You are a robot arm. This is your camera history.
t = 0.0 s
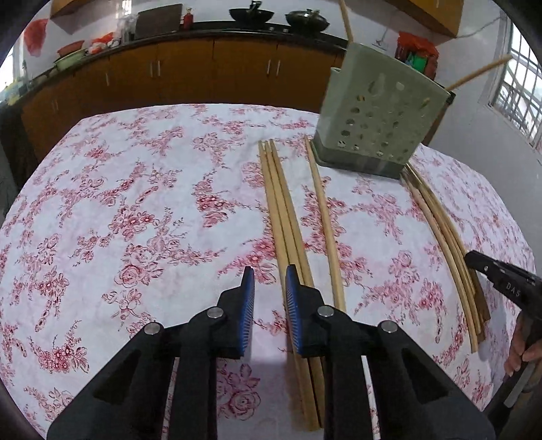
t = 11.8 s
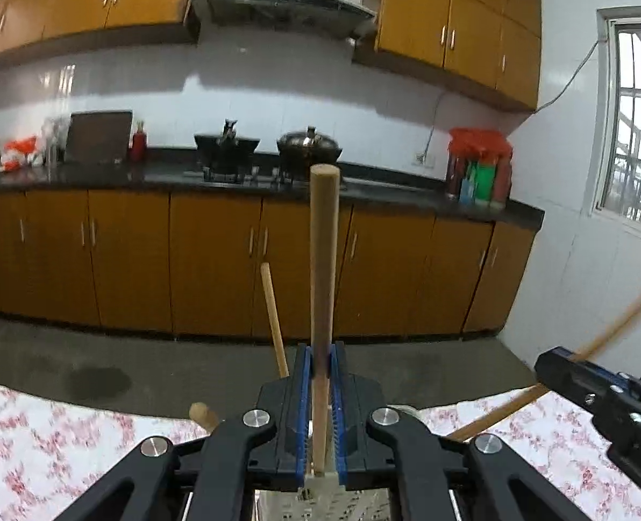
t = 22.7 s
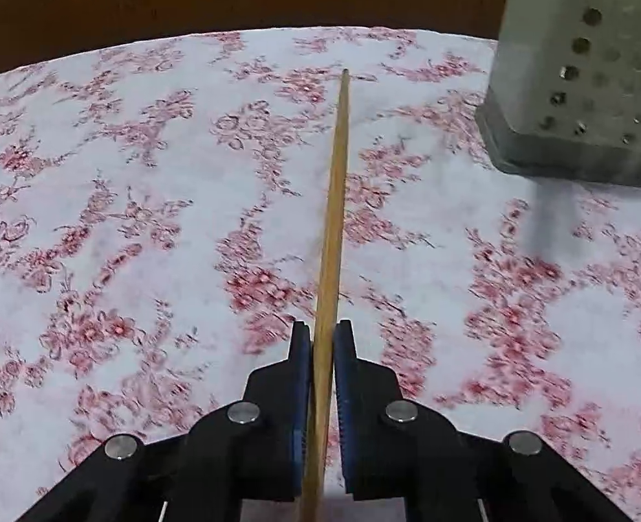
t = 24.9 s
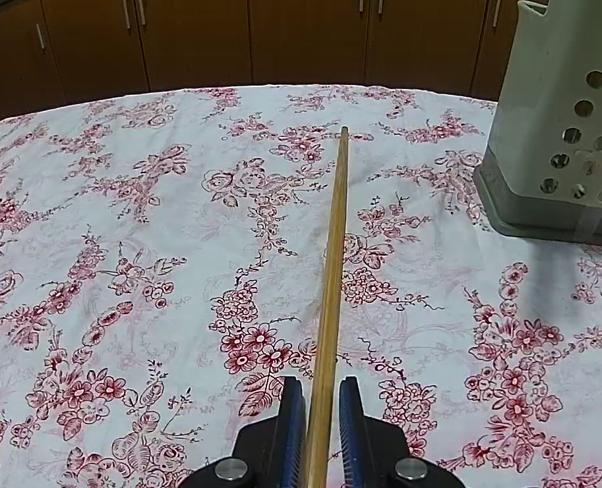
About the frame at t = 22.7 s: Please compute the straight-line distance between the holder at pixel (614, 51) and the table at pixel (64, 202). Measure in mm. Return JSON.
{"result_mm": 266}
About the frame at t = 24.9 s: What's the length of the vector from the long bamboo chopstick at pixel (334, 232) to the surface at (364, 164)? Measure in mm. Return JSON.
{"result_mm": 64}
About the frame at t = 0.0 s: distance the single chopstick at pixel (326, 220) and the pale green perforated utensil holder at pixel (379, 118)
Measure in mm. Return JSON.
{"result_mm": 125}
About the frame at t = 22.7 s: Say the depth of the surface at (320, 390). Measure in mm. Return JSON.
{"result_mm": 115}
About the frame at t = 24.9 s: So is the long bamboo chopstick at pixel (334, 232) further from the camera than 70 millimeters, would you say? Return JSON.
{"result": true}
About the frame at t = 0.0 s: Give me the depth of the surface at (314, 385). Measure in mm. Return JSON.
{"result_mm": 92}
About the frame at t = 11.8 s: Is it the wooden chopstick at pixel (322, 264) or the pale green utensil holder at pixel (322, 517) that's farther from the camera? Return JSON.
{"result": "pale green utensil holder"}
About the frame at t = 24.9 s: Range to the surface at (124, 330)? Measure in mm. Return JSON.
{"result_mm": 145}
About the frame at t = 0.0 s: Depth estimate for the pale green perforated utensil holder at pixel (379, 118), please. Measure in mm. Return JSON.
{"result_mm": 178}
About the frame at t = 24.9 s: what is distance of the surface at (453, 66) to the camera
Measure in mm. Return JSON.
{"result_mm": 1225}
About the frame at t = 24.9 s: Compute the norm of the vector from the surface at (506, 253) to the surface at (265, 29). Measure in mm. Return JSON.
{"result_mm": 1242}
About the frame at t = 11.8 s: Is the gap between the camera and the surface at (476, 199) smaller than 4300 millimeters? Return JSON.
{"result": true}
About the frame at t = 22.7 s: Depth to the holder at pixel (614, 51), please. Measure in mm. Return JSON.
{"result_mm": 117}
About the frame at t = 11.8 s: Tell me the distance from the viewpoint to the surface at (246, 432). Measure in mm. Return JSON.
{"result_mm": 69}
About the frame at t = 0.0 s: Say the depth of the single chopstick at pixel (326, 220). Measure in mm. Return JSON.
{"result_mm": 171}
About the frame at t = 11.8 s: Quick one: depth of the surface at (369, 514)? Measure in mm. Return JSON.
{"result_mm": 241}
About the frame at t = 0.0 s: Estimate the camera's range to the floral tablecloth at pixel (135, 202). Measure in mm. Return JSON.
{"result_mm": 155}
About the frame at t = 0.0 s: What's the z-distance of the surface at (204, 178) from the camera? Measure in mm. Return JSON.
{"result_mm": 185}
